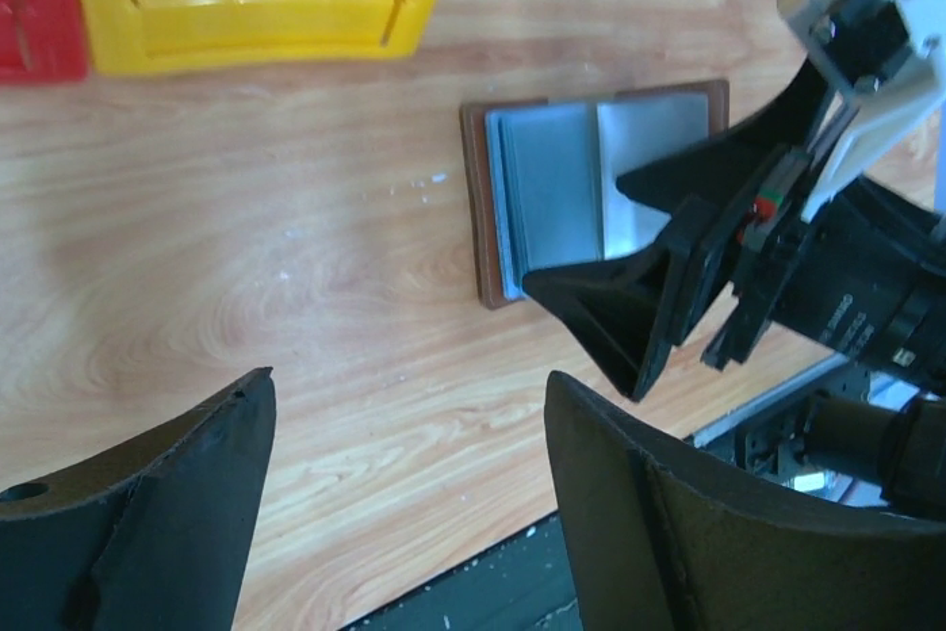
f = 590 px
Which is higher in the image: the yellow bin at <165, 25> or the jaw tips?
the yellow bin at <165, 25>
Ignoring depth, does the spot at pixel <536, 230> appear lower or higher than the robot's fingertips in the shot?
higher
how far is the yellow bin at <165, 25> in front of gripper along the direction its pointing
0.101 metres
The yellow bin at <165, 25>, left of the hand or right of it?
left
